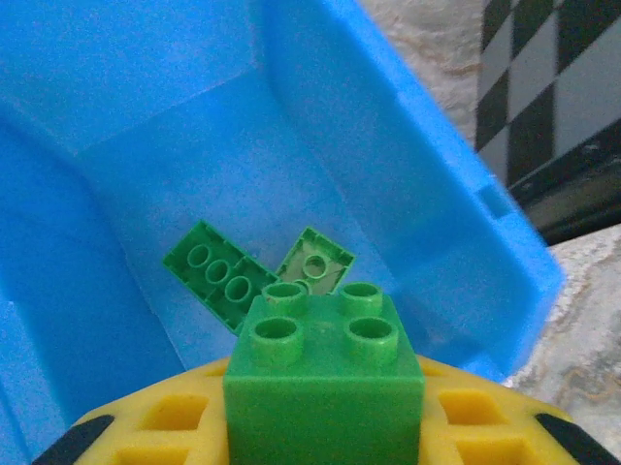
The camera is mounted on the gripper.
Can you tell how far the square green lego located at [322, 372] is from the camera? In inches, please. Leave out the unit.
2.3
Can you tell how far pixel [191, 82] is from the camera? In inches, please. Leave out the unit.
9.1
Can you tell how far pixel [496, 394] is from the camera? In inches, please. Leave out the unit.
2.6
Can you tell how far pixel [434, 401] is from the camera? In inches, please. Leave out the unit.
2.6
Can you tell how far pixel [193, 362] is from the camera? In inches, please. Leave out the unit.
8.0
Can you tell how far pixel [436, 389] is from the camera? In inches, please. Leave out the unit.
2.8
